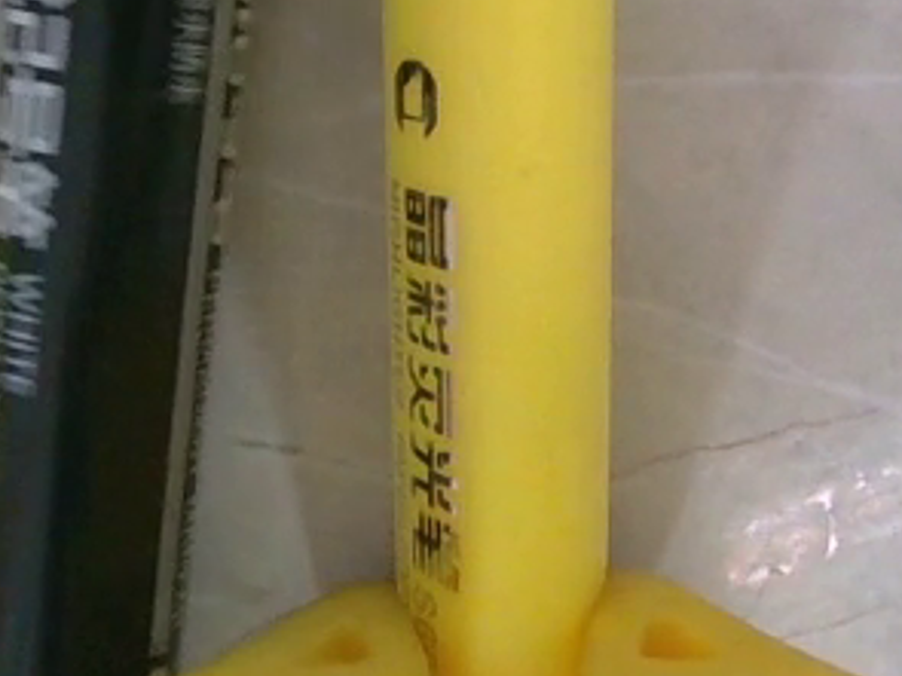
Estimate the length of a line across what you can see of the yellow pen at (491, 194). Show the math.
True size ≈ 1.4 cm
Opposite edges: (388, 197), (608, 192)
Size in the image = √((608 - 388)² + (197 - 192)²) = 220 px
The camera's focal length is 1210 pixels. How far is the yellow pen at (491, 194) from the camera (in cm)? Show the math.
Distance = focal length · true size / size in the image = 1210 · 1.4 / 220 = 7.7 cm
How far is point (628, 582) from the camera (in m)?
0.09
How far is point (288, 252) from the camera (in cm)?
8.8
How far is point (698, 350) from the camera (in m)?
0.09
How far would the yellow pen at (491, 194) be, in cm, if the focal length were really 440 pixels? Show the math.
Distance = focal length · true size / size in the image = 440 · 1.4 / 220 = 2.8 cm
